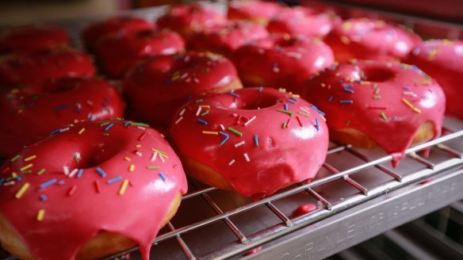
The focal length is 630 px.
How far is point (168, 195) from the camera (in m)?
0.337
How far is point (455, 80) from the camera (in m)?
0.458
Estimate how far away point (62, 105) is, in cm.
42.6
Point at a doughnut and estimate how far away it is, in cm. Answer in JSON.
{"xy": [250, 139], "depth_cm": 36.3}
